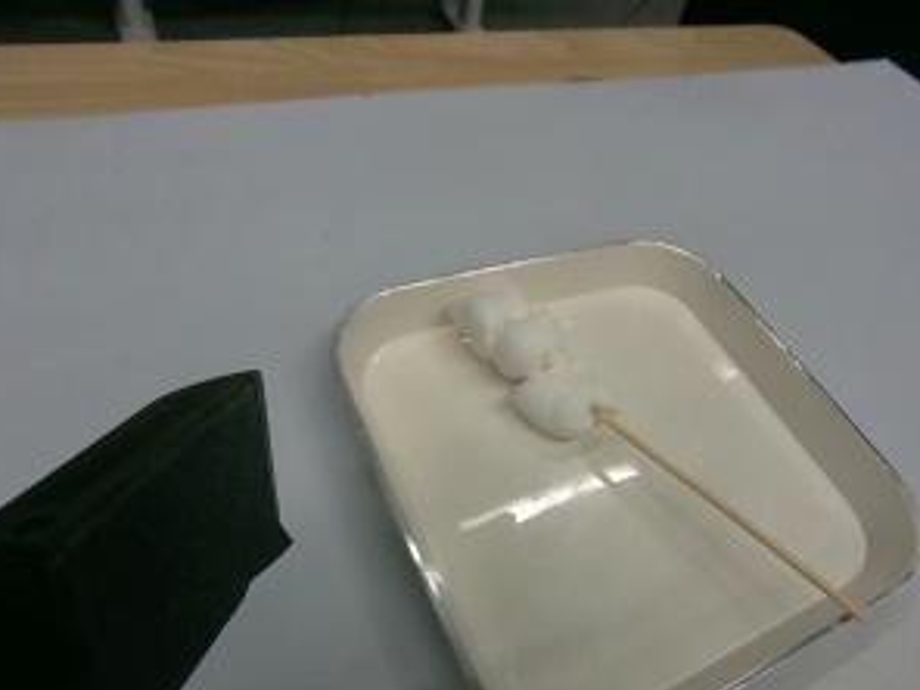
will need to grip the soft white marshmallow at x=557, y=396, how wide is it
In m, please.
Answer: ~0.025 m
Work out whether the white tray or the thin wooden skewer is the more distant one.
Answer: the thin wooden skewer
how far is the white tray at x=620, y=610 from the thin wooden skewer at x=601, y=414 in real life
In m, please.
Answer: ~0.060 m
